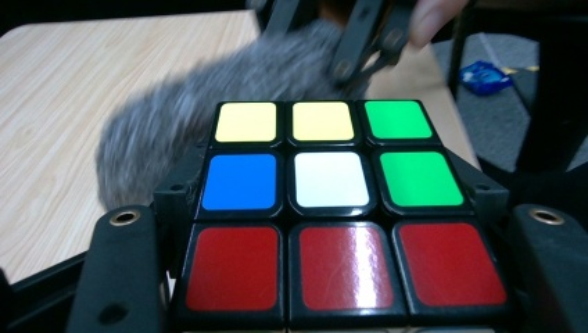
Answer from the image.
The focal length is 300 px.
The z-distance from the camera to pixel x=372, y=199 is 71 millimetres.
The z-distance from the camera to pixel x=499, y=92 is 1304 millimetres.
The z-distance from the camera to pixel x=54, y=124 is 310 millimetres.
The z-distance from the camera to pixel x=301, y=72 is 125 millimetres.
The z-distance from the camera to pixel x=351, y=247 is 62 millimetres.
